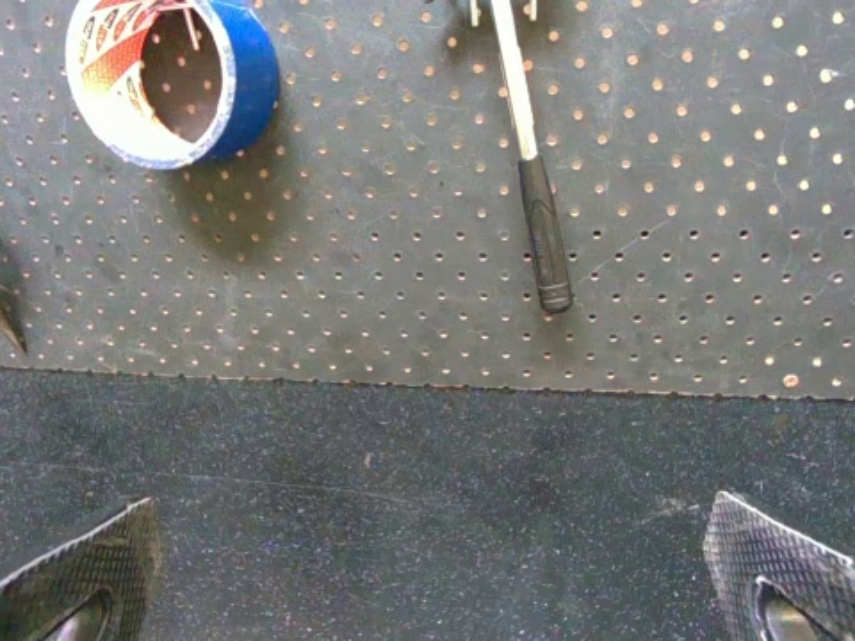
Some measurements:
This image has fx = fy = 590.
The tape roll at (111, 29): how far in front of the fingers, along the direction the hand points?
Answer: The forward distance from the fingertips along the gripper's axis to the tape roll at (111, 29) is 10.1 inches.
The gripper must shift which way to line up with the tape roll at (111, 29), left or right?
Answer: Aligning the TCP with the tape roll at (111, 29) requires a shift to the left.
Please tell me how far I should go up or down in the end effector's frame to center on the tape roll at (111, 29).
Answer: Viewed through the wrist-mounted camera, the tape roll at (111, 29) is displaced vertically from the gripper's boresight by 2.6 inches up.
